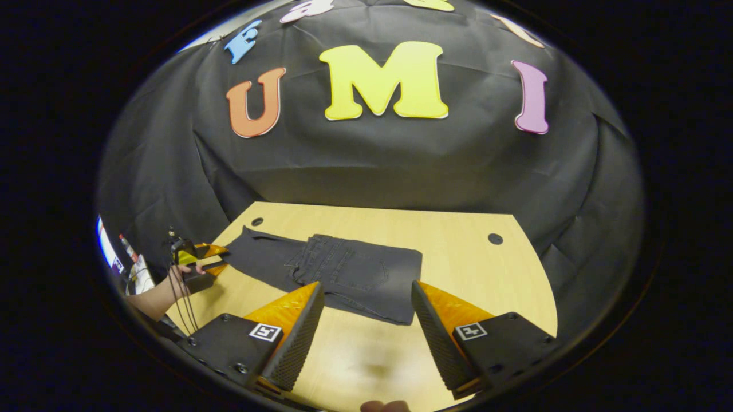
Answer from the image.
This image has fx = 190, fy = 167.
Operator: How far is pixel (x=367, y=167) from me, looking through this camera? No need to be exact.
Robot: Looks like 23 in.
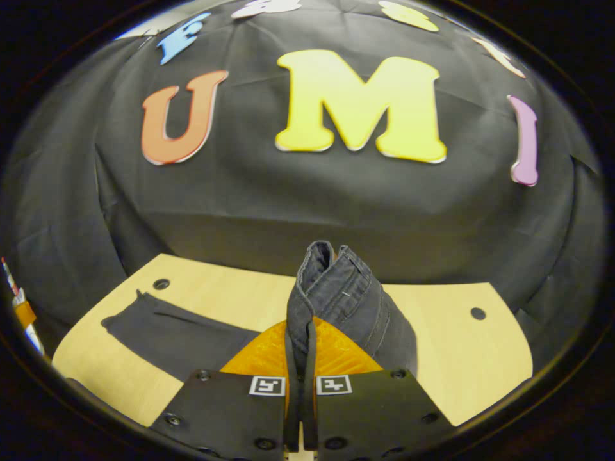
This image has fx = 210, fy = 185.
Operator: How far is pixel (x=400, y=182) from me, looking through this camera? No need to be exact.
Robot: Looks like 16 in.
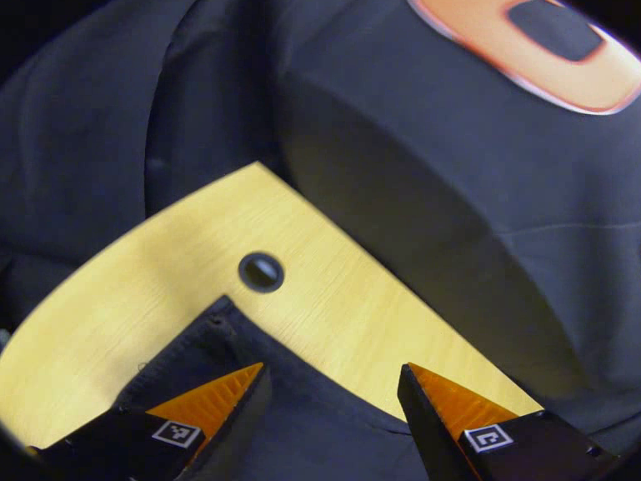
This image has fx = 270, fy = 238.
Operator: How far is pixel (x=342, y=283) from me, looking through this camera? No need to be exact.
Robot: Looks like 13 in.
